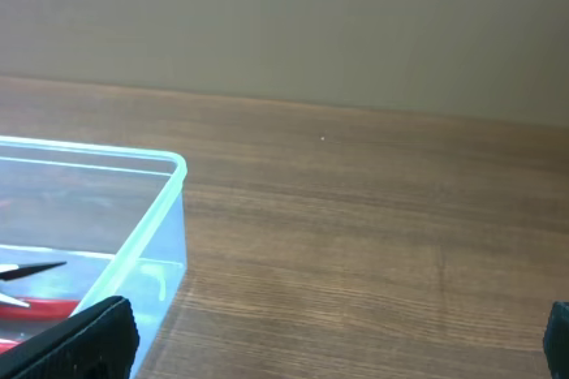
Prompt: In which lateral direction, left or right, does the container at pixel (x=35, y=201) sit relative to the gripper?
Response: Left

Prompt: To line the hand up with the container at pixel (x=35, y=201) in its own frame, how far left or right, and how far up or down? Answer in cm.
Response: 23.5 centimeters left; 8.7 centimeters down

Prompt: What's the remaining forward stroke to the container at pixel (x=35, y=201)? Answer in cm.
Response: 20.8 centimeters

